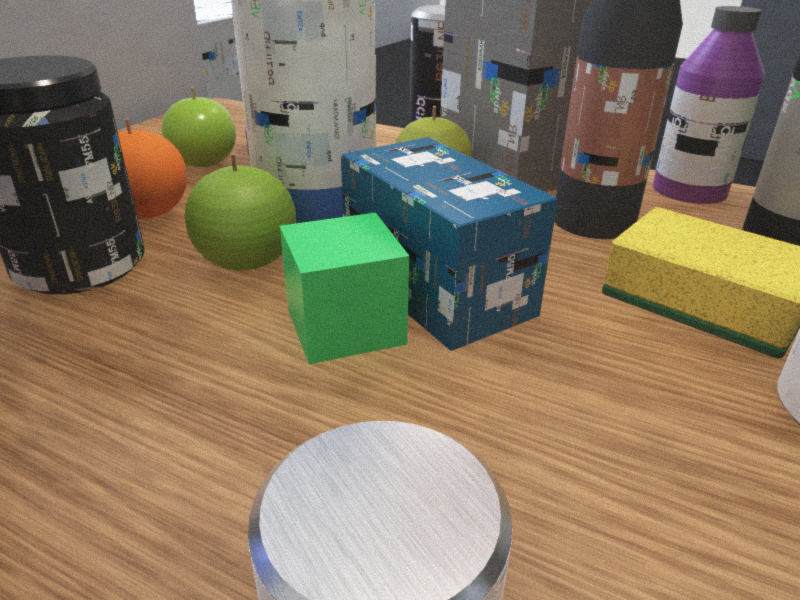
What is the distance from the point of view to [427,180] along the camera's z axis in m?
0.34

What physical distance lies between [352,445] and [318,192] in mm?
228

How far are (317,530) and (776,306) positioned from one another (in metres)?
0.26

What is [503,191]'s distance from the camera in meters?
0.33

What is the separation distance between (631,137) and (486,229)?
6.48 inches

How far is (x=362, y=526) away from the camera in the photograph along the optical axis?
0.20m

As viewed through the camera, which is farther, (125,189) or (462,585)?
(125,189)

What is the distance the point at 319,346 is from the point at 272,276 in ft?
0.31

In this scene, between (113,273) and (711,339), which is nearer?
(711,339)

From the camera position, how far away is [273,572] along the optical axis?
7.23 inches

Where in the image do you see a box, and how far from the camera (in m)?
[456,235], 0.297 m

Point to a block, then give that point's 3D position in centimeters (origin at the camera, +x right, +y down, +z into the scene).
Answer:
(345, 286), at (-2.6, -0.7, 30.5)

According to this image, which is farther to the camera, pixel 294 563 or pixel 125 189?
pixel 125 189

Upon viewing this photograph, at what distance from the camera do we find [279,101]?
38.4cm

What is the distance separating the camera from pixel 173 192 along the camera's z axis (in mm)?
449

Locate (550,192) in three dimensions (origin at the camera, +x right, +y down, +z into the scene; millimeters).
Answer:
(123, -88, 516)

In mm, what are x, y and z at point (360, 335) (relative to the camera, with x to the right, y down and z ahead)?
(-20, 18, 323)

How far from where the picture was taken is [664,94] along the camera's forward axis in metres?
0.40

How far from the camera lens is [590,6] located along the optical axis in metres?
0.39
